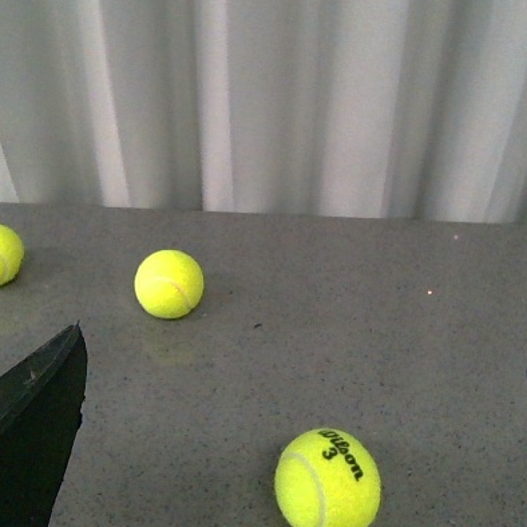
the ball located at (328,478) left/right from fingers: Right: 1.4 inches.
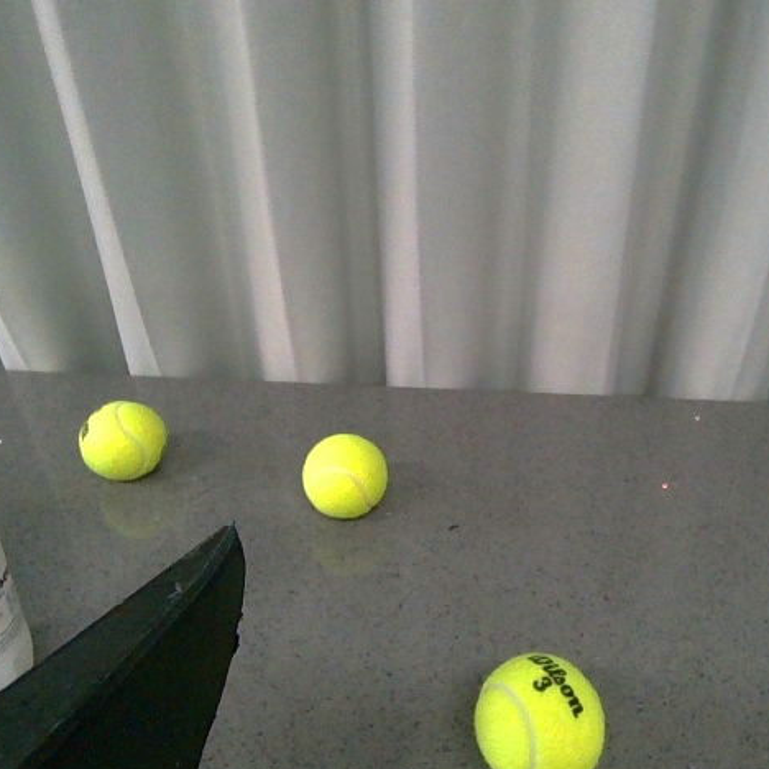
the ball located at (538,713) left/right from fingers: Right: 1.3 inches.
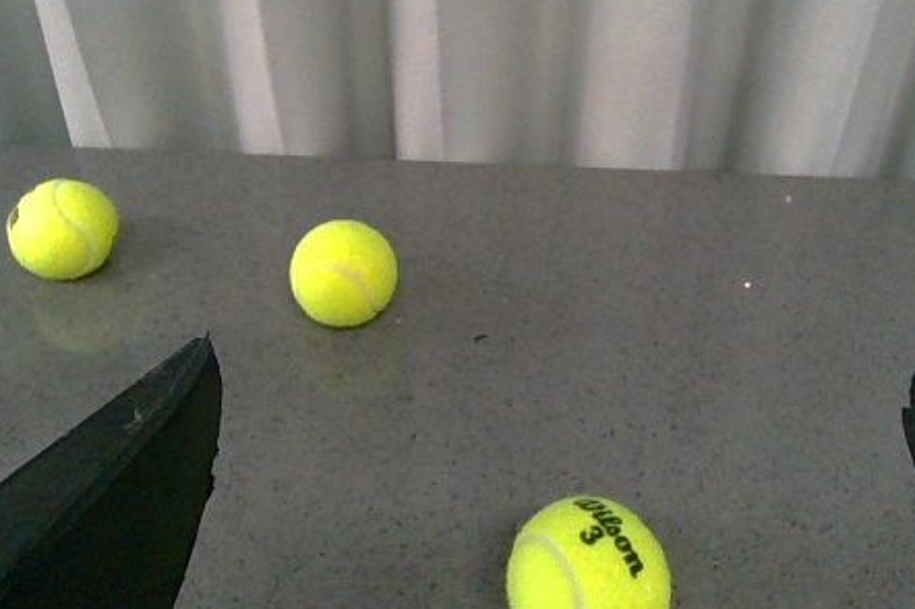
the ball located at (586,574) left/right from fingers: Right: 1.2 inches.
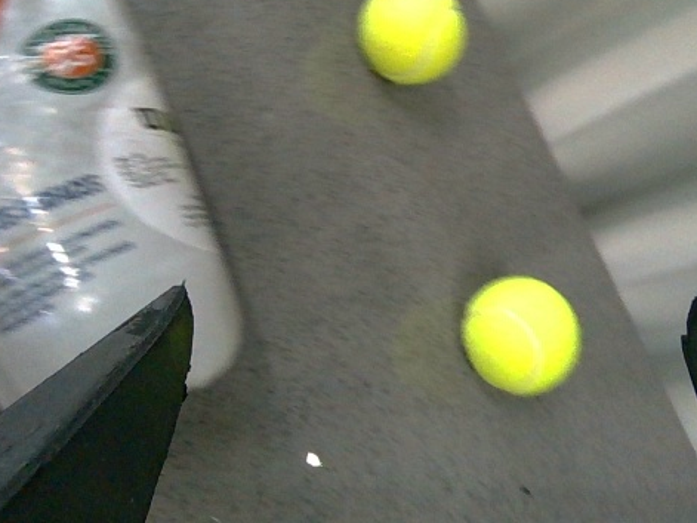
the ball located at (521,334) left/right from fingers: Right: 2.8 inches.
